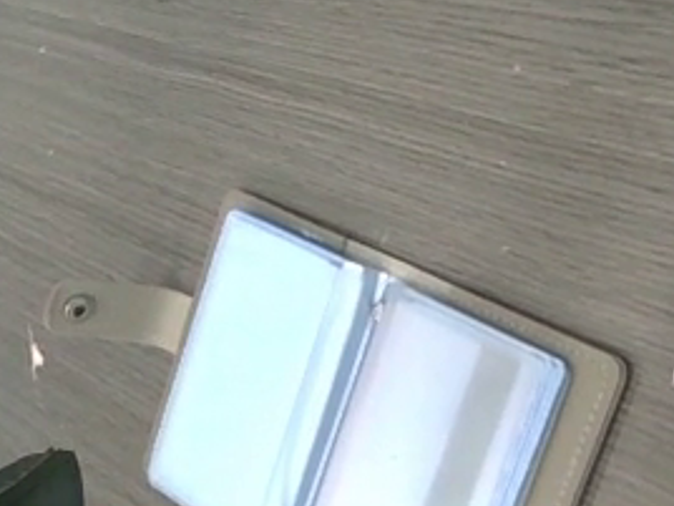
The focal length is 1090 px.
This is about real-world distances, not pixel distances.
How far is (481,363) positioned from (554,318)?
2.2 cm

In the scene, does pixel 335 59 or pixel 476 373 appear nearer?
pixel 476 373

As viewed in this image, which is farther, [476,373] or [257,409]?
[257,409]

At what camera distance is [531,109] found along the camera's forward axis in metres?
0.295

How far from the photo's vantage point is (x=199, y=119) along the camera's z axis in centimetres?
39.0

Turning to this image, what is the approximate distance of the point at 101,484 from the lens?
405 millimetres

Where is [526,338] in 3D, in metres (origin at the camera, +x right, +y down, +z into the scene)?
(0.050, 0.023, 0.282)

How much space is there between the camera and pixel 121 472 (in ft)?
1.306

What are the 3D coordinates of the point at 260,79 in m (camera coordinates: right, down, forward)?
(-0.025, -0.057, 0.372)

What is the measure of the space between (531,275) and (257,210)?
4.29 inches

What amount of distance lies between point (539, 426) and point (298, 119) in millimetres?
138

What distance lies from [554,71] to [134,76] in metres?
0.186

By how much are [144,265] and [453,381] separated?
0.156 meters

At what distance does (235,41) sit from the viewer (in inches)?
15.07

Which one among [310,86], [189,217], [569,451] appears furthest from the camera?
[189,217]

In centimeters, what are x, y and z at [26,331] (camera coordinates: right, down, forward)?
(-12.7, 3.3, 45.1)

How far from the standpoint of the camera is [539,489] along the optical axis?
0.881 ft

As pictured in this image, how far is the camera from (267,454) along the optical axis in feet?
1.067

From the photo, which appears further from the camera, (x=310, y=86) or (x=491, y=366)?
(x=310, y=86)

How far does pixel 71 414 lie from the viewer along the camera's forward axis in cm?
42.4

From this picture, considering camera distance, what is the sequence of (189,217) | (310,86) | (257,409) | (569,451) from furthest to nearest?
1. (189,217)
2. (310,86)
3. (257,409)
4. (569,451)

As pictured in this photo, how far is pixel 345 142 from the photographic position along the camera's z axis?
341 millimetres

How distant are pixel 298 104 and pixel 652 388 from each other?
0.155 m
